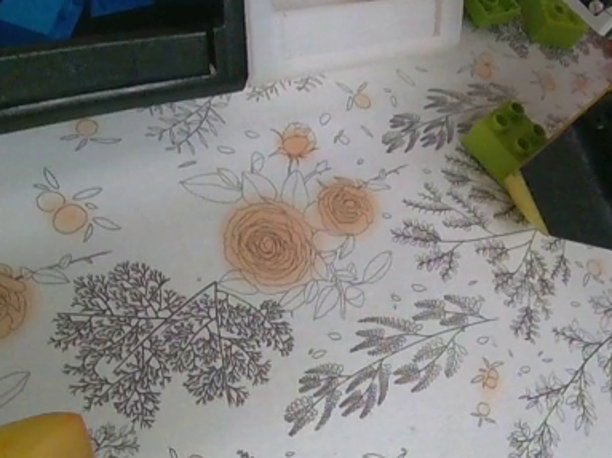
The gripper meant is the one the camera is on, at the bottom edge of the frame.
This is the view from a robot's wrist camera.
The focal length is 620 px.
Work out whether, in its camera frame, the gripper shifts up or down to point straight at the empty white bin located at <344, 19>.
up
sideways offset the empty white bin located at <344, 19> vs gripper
left by 0.2 inches
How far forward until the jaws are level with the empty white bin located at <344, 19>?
8.5 inches
